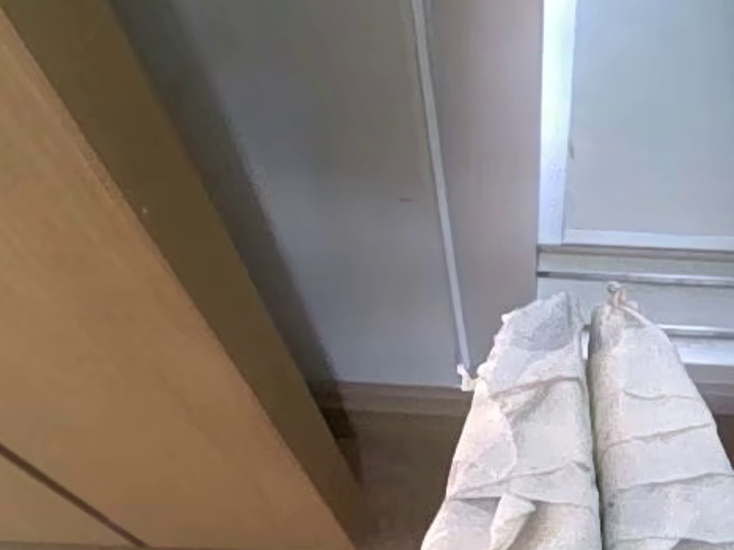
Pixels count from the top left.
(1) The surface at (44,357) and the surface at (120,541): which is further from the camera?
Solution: The surface at (120,541)
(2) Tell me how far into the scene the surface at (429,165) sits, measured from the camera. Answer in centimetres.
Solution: Around 48 cm
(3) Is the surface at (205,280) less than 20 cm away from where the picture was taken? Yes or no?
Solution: No
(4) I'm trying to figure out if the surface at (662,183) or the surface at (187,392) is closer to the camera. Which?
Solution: The surface at (187,392)
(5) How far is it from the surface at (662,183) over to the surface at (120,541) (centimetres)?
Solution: Around 47 cm
